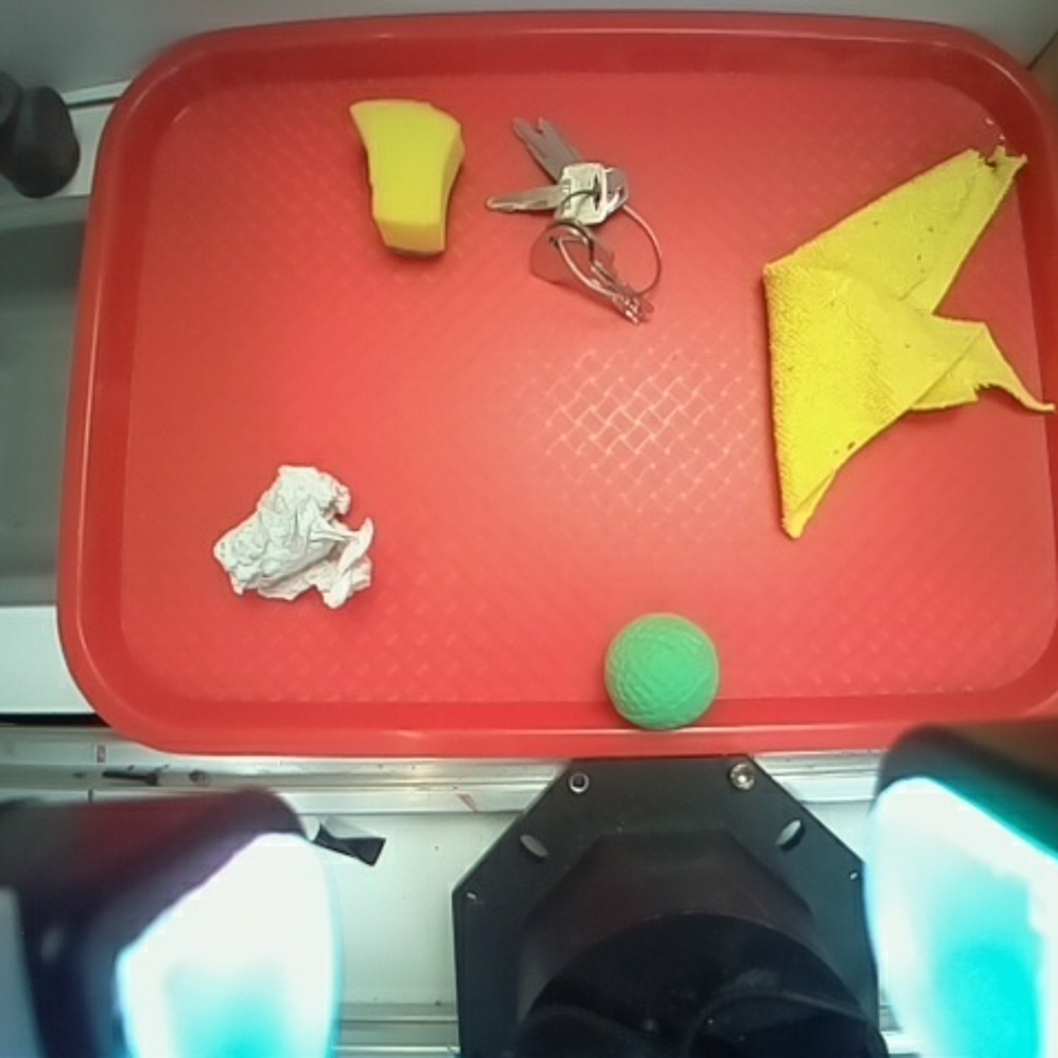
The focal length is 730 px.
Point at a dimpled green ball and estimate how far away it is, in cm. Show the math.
Pixel: (662, 668)
Edge pixels: (607, 673), (719, 673)
Size in pixels = 719 - 607 = 112 px
True size ~ 4.5 cm
Depth = focal length * true size / size in pixels = 730 * 4.5 / 112 = 29.3 cm
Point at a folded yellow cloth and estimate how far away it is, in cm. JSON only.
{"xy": [876, 331], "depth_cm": 32.1}
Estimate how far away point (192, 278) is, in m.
0.326
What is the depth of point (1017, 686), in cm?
31.4
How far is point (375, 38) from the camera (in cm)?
32.1
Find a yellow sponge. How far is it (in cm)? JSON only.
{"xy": [406, 173], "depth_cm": 31.1}
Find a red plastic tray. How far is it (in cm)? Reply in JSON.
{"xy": [598, 706], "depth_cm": 30.7}
